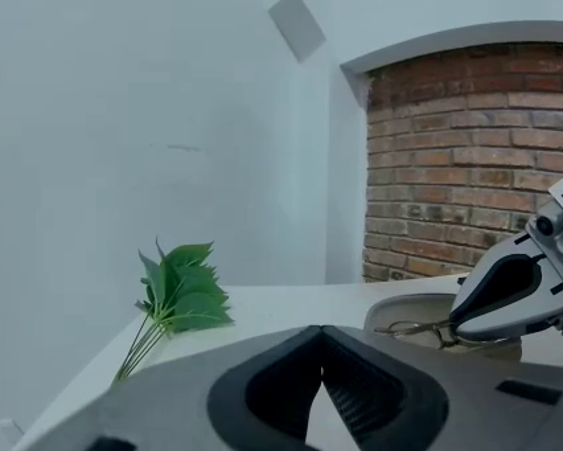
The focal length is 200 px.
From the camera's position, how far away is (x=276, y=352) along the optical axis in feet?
0.254

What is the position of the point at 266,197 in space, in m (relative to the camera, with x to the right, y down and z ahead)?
(-0.049, -0.088, 0.636)

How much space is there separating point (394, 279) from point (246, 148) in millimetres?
666

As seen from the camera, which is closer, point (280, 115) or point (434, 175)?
point (434, 175)

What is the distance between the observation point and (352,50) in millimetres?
519

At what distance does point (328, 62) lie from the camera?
1.801 ft

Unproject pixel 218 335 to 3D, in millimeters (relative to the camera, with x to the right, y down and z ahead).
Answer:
(-92, 152, 258)

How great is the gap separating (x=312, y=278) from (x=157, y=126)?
0.637 meters

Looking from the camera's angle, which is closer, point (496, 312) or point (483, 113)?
point (496, 312)

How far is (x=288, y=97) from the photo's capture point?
63.8 cm

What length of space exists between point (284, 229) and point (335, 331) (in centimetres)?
59.2

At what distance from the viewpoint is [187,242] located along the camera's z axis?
505 mm

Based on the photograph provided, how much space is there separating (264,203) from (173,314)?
450 mm

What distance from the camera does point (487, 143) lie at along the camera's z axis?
0.356 metres

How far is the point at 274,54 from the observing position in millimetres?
582

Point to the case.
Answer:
(405, 310)

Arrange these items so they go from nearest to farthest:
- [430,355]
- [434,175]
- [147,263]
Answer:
[430,355] → [147,263] → [434,175]

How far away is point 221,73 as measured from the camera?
0.501 metres
